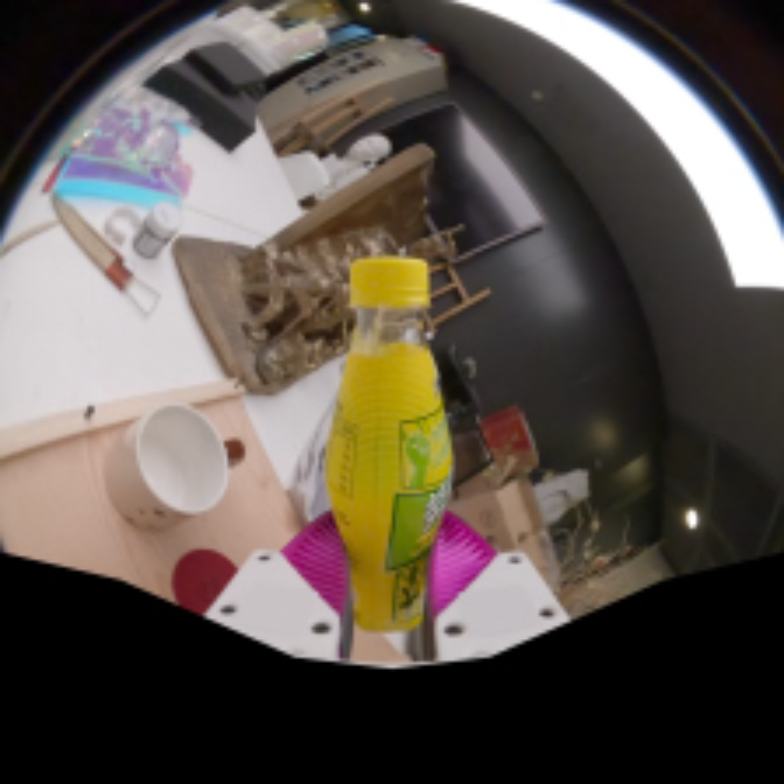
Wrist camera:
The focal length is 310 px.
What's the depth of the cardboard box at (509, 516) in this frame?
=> 28.5 in
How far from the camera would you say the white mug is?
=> 8.9 in
